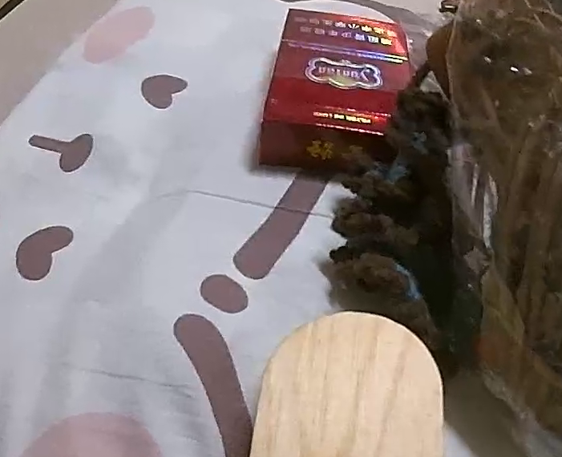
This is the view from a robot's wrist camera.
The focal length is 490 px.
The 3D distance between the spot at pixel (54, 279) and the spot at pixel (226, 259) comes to 59 mm.
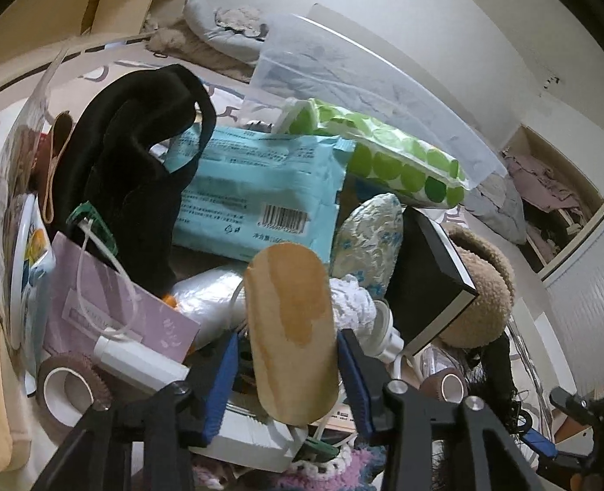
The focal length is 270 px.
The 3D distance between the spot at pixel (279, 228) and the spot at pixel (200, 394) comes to 103 mm.
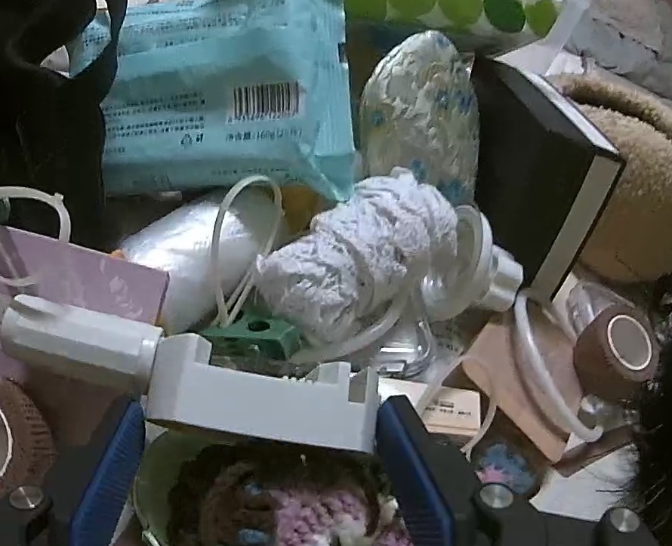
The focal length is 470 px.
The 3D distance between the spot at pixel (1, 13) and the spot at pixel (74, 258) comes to 160 mm.
